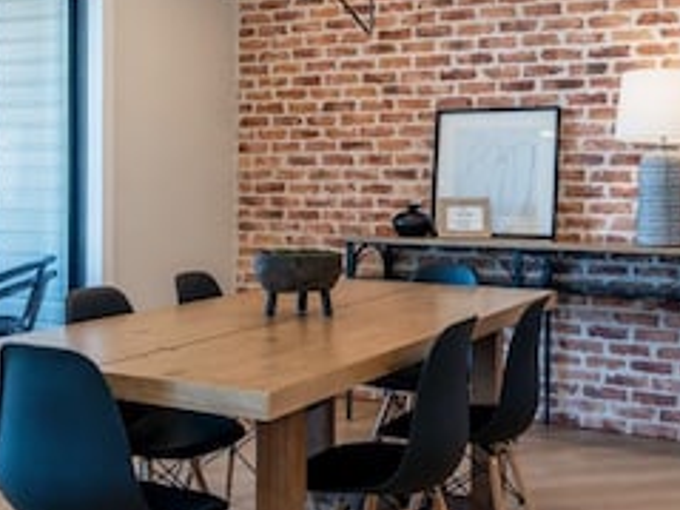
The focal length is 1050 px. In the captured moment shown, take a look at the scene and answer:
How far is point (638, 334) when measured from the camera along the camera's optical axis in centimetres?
493

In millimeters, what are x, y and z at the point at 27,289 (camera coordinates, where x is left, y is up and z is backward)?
(1450, -154, -4810)

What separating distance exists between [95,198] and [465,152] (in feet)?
6.00

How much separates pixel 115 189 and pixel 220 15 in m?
1.31

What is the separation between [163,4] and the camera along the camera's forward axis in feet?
17.4

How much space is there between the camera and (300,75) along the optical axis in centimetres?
571

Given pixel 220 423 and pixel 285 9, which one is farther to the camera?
pixel 285 9

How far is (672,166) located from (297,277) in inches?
80.6

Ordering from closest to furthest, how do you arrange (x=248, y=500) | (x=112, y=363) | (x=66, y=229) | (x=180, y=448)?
1. (x=112, y=363)
2. (x=180, y=448)
3. (x=248, y=500)
4. (x=66, y=229)

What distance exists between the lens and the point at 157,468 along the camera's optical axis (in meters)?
4.09

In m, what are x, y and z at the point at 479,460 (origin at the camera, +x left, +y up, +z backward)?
(-0.47, -0.68, -3.66)

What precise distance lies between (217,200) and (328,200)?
62 cm

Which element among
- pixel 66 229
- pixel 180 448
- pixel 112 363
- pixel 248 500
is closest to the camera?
pixel 112 363

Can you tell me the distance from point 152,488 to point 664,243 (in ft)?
9.00

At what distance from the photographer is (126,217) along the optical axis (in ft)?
16.8

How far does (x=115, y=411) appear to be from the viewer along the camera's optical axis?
86.2 inches

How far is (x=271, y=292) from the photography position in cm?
329

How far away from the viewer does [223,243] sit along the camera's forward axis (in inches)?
230

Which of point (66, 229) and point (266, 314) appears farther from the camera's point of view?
point (66, 229)

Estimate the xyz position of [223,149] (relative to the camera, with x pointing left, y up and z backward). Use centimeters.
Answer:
(66, 59, -580)

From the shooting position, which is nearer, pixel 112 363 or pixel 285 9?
pixel 112 363

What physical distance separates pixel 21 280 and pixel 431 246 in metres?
1.92

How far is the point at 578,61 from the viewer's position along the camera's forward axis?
4973 millimetres
